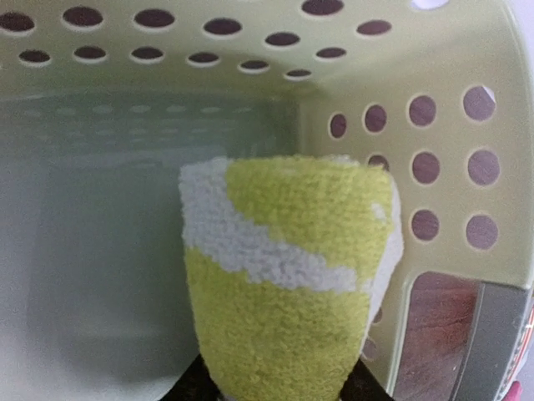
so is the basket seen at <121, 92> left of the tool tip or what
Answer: yes
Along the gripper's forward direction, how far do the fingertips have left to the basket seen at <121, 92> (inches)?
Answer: 0.7 inches
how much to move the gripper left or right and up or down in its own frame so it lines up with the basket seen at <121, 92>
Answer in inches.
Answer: left by 1.9 inches; up by 3.5 inches
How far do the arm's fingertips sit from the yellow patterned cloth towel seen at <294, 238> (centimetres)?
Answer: 6.2 centimetres
